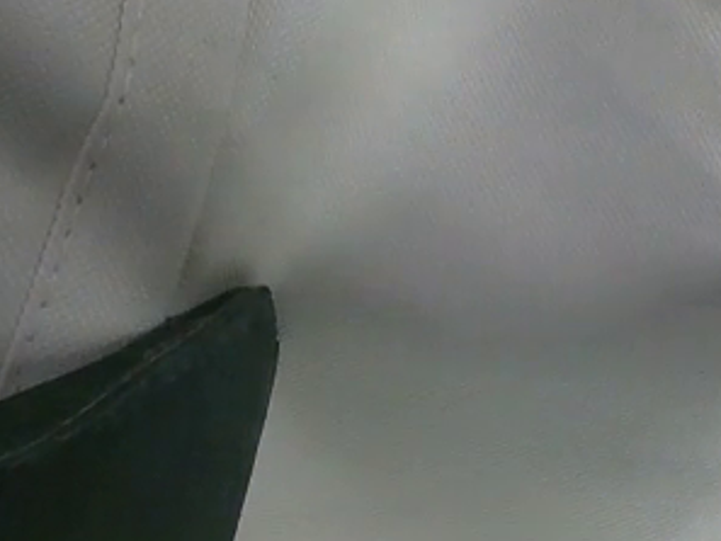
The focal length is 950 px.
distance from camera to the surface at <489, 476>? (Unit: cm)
Approximately 16 cm.
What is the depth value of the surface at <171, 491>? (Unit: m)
Depth: 0.12 m.
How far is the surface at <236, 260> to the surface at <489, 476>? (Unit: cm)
It comes to 6 cm.
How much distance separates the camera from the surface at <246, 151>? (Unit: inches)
Maybe 5 in.
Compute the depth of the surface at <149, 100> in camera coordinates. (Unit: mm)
127 mm from the camera.
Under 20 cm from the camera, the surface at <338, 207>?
yes
